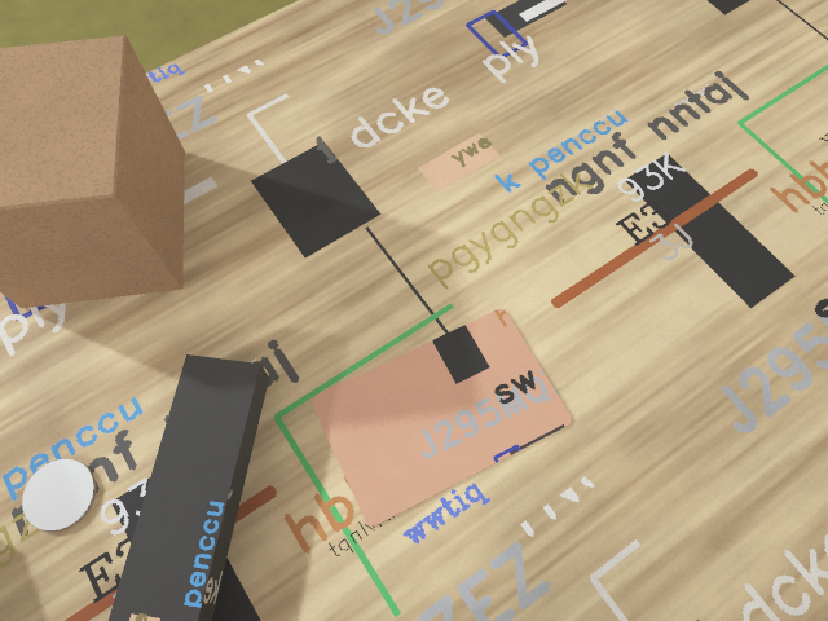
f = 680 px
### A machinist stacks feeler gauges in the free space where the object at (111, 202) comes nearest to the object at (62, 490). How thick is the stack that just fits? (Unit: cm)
6.6

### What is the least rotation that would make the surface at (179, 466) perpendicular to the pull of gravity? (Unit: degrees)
0

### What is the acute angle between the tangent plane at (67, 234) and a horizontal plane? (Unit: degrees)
90

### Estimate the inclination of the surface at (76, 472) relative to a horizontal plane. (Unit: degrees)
0

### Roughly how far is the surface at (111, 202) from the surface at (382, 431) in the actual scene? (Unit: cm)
12.4

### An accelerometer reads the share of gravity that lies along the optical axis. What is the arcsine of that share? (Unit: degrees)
65

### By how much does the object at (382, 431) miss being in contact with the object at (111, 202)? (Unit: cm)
7.4

